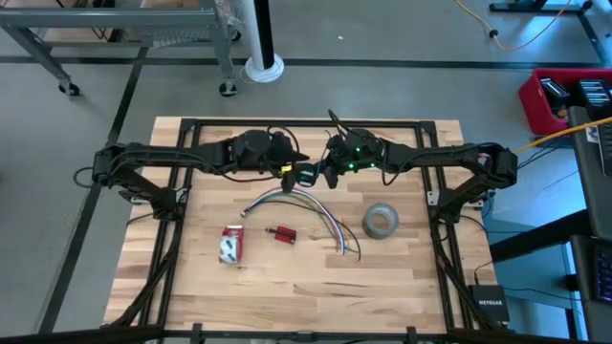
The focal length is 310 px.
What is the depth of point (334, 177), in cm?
82.6
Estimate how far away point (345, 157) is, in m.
0.85
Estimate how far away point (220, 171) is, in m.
0.74
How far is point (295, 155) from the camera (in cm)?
84.8
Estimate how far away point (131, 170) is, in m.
0.69
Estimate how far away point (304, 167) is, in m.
0.83
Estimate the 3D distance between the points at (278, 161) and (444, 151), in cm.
40.4
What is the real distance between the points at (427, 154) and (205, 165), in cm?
54.0
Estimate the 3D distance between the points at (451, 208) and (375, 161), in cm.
30.4
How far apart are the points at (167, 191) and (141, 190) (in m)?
0.11
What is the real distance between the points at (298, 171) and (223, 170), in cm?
20.7
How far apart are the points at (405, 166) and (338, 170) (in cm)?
18.9
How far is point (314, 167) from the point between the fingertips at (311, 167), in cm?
1.7
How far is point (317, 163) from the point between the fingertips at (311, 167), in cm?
2.7
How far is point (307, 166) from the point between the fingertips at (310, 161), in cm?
2.9
